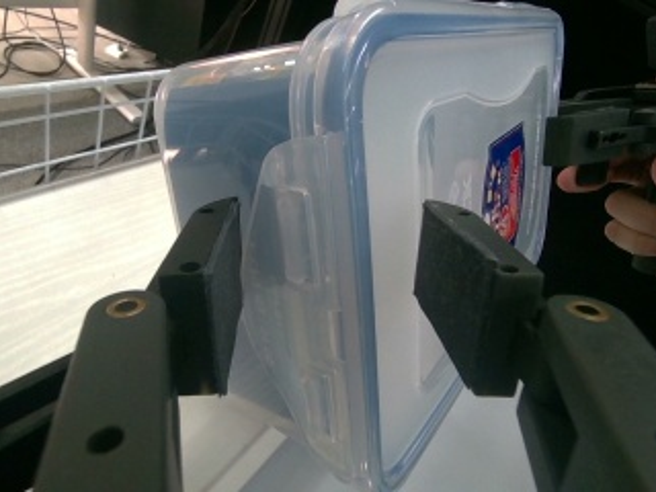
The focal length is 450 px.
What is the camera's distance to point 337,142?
0.10 meters

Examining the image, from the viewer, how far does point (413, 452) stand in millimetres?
182

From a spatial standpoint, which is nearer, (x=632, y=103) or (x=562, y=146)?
(x=562, y=146)

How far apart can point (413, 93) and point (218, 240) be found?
0.08 m

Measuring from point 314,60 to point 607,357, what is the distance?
0.08 meters

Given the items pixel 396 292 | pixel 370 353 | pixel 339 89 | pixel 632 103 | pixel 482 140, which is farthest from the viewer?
pixel 632 103

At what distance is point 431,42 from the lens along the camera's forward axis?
0.14 metres

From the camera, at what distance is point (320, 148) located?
0.11 metres

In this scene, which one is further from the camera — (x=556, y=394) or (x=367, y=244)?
(x=367, y=244)

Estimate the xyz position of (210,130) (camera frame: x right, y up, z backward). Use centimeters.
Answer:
(-3.8, 3.8, -14.2)

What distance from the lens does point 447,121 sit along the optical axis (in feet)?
0.56

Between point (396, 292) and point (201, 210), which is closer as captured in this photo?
point (201, 210)

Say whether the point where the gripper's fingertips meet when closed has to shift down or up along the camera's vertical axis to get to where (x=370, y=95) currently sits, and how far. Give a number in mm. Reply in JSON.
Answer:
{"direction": "up", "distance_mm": 39}

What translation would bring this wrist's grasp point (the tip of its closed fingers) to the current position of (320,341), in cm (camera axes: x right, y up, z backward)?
(-0.5, -2.7, -2.4)

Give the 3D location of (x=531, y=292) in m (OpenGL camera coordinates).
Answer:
(0.038, -0.009, -0.085)

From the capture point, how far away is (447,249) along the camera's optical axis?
0.10 meters

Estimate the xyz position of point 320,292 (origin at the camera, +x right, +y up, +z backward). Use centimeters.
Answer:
(-0.2, -1.3, -12.6)

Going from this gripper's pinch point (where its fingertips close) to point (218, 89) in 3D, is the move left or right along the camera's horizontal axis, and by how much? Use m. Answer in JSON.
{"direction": "left", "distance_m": 0.037}

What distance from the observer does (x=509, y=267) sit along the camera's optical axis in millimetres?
88

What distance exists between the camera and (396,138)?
13.4 centimetres

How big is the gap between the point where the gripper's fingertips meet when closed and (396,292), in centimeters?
5.2

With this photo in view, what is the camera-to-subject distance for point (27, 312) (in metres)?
0.35

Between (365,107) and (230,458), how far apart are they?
1.005 feet

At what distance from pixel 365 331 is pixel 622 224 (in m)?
0.23

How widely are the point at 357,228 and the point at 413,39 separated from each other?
58mm

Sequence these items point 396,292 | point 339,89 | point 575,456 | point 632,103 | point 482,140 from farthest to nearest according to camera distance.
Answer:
point 632,103 → point 482,140 → point 396,292 → point 339,89 → point 575,456

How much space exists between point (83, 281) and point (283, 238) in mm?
333
